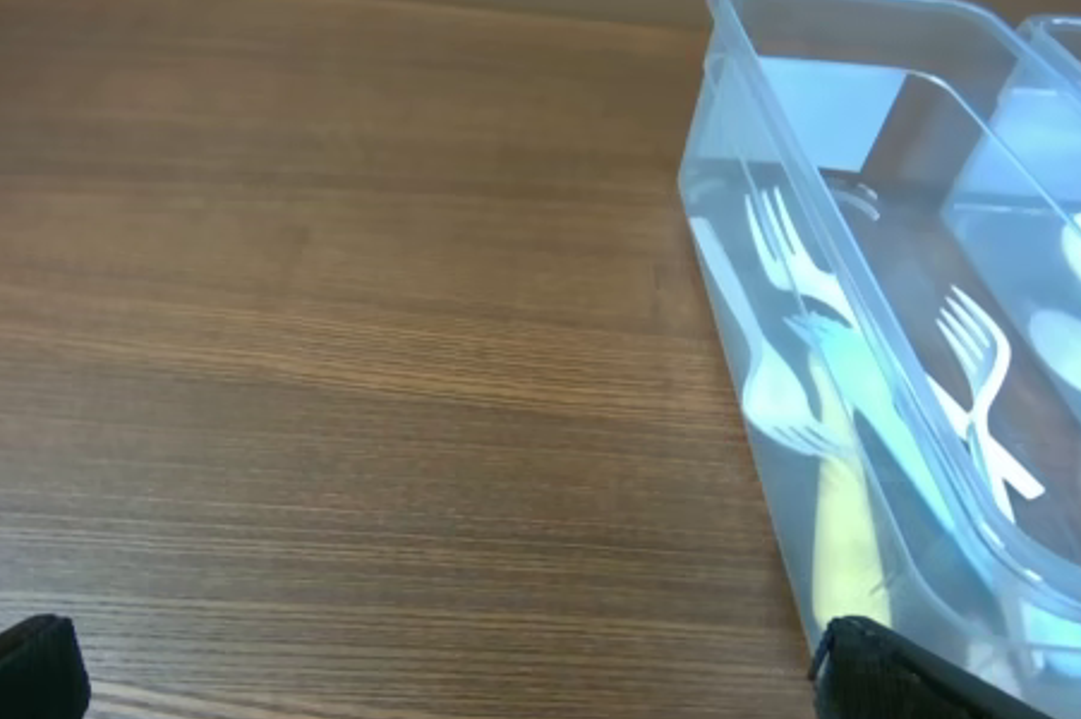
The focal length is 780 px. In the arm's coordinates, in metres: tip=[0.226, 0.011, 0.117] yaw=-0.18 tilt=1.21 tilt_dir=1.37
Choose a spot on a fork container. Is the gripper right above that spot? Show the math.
Fork container: pixel (741, 281)
Where the gripper would land: below the picture
Gap right in the picture ≈ 0.119 m
Gap up in the picture ≈ 0.197 m
Picture right, in the arm's axes = (cos(yaw), sin(yaw)) = (cos(-0.18), sin(-0.18)) = (0.984, -0.179)
Picture up, in the arm's axes = (-sin(yaw), cos(yaw)) = (0.179, 0.984)
Move = gap right · picture right + gap up · picture up = 0.119 · (0.984, -0.179) + 0.197 · (0.179, 0.984) = (0.152, 0.173) m
Goal = tip + move = (0.226, 0.011) + (0.152, 0.173) = (0.378, 0.184) m
Distance to move = √(0.152² + 0.173²) = 0.230 m
Lined up (within 0.02 m)? 0.230 ≥ 0.02, so no
